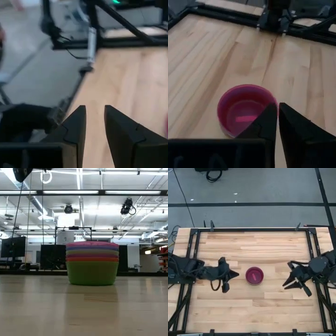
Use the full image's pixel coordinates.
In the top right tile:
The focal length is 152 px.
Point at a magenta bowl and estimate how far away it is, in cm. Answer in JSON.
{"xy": [244, 109], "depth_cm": 33.4}
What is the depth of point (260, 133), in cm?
6.4
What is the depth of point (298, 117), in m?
0.081
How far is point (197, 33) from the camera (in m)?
0.548
